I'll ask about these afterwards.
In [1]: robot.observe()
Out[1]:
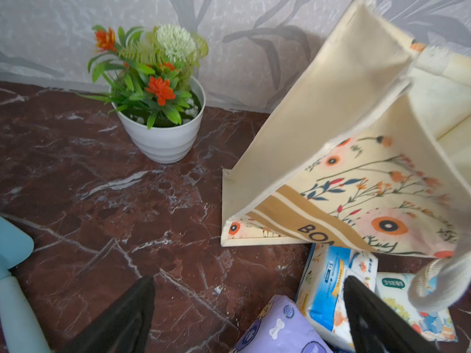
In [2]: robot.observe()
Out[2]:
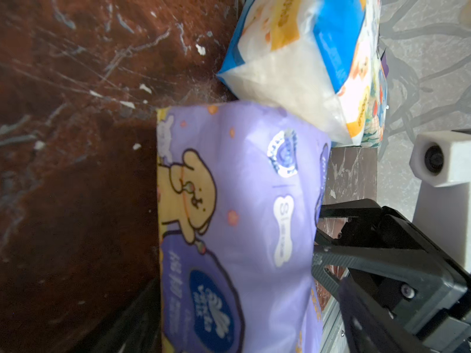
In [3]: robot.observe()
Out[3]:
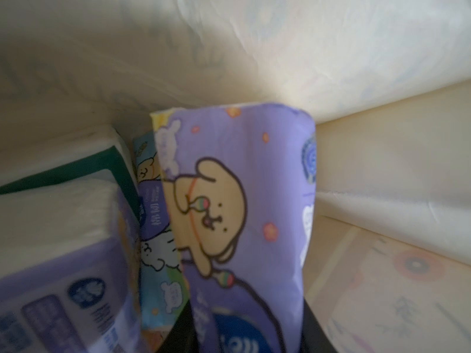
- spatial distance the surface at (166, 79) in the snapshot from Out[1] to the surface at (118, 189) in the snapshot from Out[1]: 19.1 centimetres
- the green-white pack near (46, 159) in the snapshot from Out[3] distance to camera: 11.2 centimetres
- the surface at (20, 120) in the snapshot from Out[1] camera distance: 35.9 centimetres
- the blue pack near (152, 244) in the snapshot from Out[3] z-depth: 13.0 centimetres
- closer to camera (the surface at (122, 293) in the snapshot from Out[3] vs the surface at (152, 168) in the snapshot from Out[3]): the surface at (122, 293) in the snapshot from Out[3]
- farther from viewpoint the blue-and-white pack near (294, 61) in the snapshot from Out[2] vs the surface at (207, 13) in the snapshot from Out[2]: the surface at (207, 13) in the snapshot from Out[2]
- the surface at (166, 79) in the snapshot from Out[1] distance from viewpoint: 25.2 centimetres
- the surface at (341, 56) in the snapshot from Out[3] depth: 7.3 centimetres
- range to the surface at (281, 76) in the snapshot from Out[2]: 10.0 centimetres
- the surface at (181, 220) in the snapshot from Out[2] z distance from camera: 7.7 centimetres
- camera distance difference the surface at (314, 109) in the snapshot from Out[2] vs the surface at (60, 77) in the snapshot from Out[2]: 3.1 centimetres
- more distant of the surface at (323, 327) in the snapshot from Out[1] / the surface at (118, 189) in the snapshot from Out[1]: the surface at (118, 189) in the snapshot from Out[1]
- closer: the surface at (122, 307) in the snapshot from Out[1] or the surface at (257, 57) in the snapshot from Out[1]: the surface at (122, 307) in the snapshot from Out[1]
